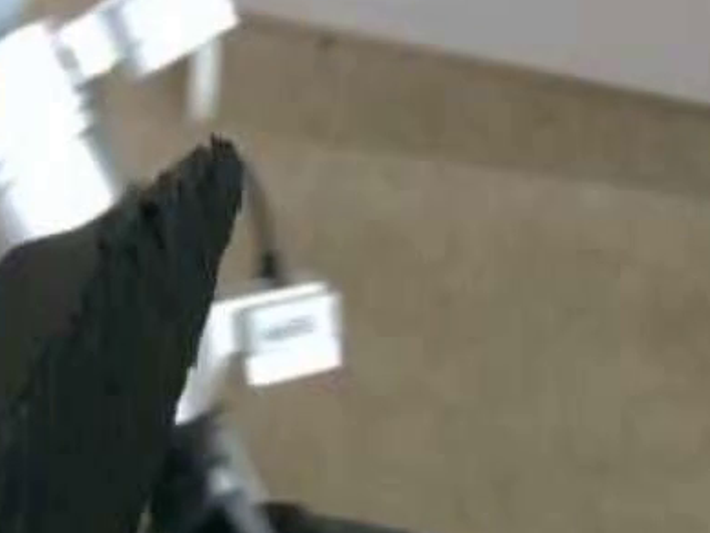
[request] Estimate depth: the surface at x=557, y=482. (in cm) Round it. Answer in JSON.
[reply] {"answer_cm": 86}
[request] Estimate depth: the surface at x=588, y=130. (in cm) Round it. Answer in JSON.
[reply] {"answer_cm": 118}
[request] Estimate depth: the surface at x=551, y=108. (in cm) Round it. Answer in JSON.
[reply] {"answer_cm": 118}
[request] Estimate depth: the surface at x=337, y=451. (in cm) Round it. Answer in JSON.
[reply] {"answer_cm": 83}
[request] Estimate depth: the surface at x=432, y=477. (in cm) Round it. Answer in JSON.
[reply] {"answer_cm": 83}
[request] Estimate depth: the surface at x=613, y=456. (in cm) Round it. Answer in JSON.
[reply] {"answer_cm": 89}
